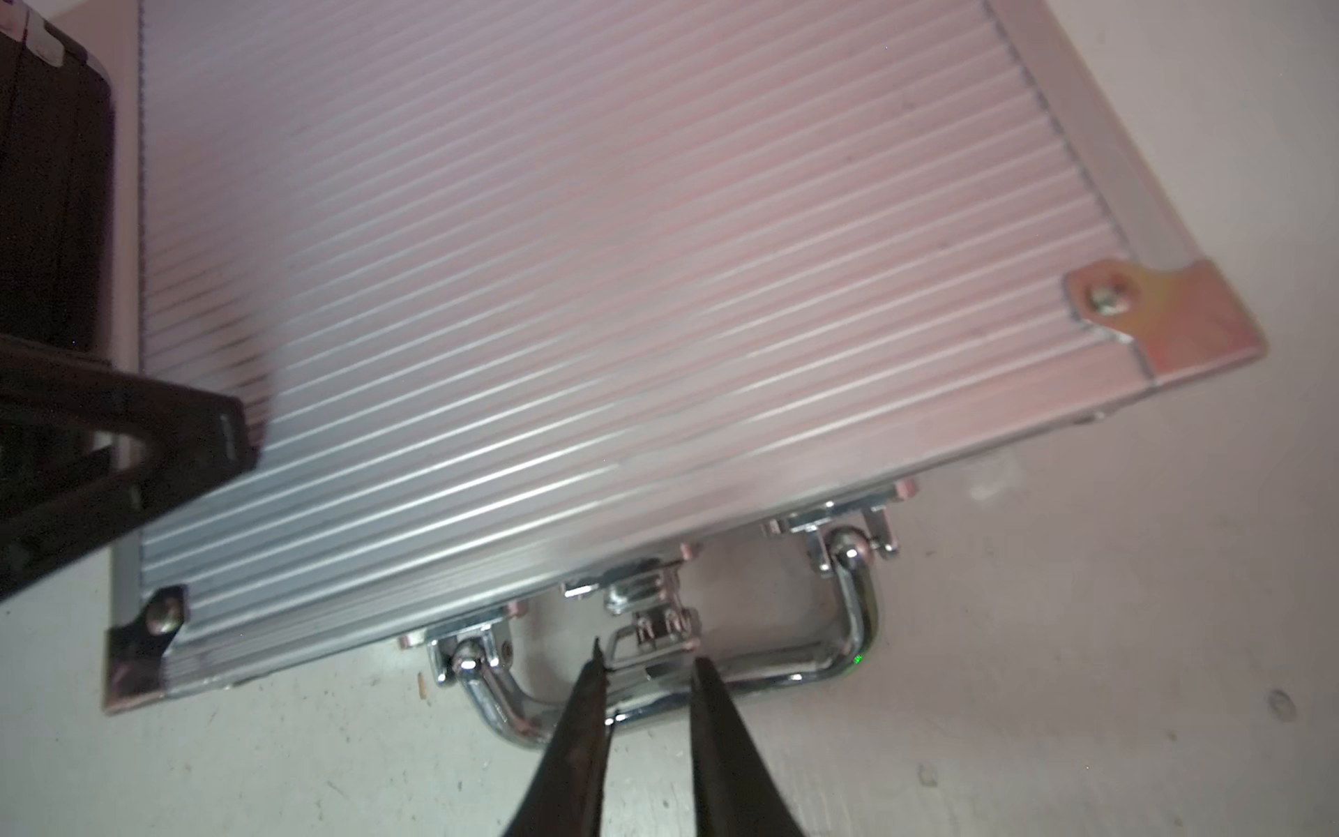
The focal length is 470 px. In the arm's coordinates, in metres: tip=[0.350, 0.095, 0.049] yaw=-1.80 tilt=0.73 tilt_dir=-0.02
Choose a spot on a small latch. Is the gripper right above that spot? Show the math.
Small latch: pixel (653, 626)
Where the gripper would land: (661, 668)
Gap right in the picture: about -0.001 m
Gap up in the picture: about 0.010 m
Picture right, in the arm's axes = (cos(yaw), sin(yaw)) = (cos(-1.80), sin(-1.80)) = (-0.227, -0.974)
Picture up, in the arm's axes = (-sin(yaw), cos(yaw)) = (0.974, -0.227)
Move = gap right * picture right + gap up * picture up = -0.001 * (-0.227, -0.974) + 0.010 * (0.974, -0.227) = (0.010, -0.001) m
New position = tip + move = (0.350, 0.095) + (0.010, -0.001) = (0.360, 0.094) m
Length of the move = sqrt(0.010^2 + (-0.001)^2) = 0.010 m
Lined up (within 0.02 m)? 0.010 < 0.02, so yes
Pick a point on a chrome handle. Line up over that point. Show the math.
Chrome handle: pixel (856, 622)
Where the gripper would land: (661, 668)
Gap right in the picture: about 0.048 m
Gap up in the picture: about 0.008 m
Picture right, in the arm's axes = (cos(yaw), sin(yaw)) = (cos(-1.80), sin(-1.80)) = (-0.227, -0.974)
Picture up, in the arm's axes = (-sin(yaw), cos(yaw)) = (0.974, -0.227)
Move = gap right * picture right + gap up * picture up = 0.048 * (-0.227, -0.974) + 0.008 * (0.974, -0.227) = (-0.003, -0.049) m
New position = tip + move = (0.350, 0.095) + (-0.003, -0.049) = (0.347, 0.046) m
Length of the move = sqrt((-0.003)^2 + (-0.049)^2) = 0.049 m
Lined up before the move (within 0.02 m)? 0.049 >= 0.02, so no
